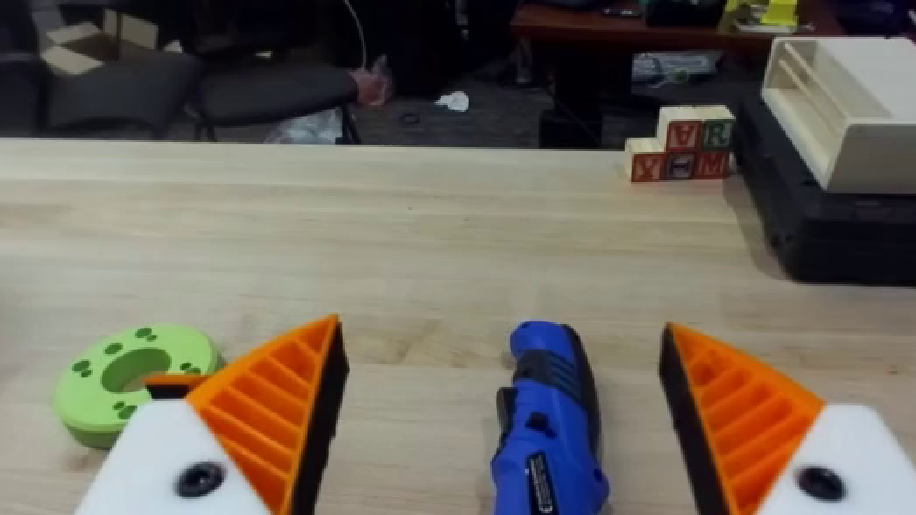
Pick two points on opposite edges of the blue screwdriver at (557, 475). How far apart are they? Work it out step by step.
Actual span ≈ 5.4 cm
Edges: (492, 474), (604, 477)
Span in the image = √((604 - 492)² + (477 - 474)²) = 112 px
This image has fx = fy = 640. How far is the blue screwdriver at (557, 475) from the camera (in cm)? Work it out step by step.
Distance from the camera = focal length × actual span / span in the image = 640 × 5.4 / 112 = 30.9 cm
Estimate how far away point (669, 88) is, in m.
2.974
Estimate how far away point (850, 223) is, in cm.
43.3
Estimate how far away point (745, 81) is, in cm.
303.1
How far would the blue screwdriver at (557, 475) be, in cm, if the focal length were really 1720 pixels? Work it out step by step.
Distance from the camera = focal length × actual span / span in the image = 1720 × 5.4 / 112 = 82.9 cm
